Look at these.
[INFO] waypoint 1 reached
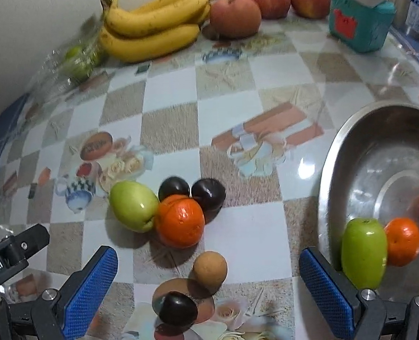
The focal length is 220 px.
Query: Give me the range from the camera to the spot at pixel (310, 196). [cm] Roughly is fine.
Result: 16 cm
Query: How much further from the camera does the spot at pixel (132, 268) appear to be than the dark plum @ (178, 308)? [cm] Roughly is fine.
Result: 4 cm
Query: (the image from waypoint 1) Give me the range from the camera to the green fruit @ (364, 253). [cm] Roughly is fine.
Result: 11 cm
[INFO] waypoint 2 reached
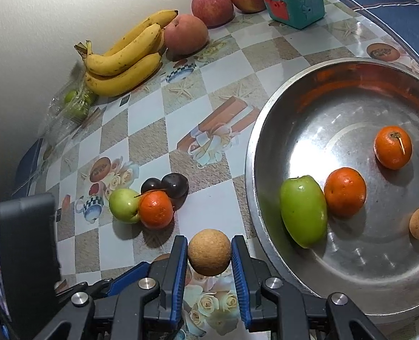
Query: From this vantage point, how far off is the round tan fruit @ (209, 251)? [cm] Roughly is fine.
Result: 10 cm
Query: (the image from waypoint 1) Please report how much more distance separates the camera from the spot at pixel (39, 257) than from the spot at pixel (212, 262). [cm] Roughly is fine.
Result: 6 cm
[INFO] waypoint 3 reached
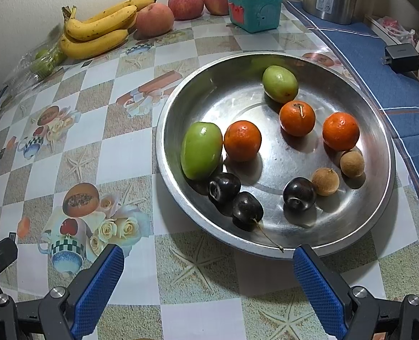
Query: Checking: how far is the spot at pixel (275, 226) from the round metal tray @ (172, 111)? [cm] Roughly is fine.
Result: 14 cm
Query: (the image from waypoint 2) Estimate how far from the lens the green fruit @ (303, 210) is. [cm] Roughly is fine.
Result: 14 cm
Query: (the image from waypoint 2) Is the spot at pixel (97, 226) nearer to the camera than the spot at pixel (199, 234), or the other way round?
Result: the spot at pixel (199, 234)
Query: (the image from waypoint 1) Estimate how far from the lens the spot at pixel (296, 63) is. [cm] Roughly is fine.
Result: 23 cm
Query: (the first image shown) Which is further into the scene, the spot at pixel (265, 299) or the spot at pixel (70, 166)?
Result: the spot at pixel (70, 166)
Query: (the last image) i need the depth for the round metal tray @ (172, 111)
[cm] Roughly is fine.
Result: 21 cm
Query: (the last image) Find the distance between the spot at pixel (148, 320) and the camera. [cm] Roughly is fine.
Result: 15 cm
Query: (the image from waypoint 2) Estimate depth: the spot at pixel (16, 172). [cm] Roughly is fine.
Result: 60 cm
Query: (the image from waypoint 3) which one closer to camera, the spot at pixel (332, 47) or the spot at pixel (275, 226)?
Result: the spot at pixel (275, 226)
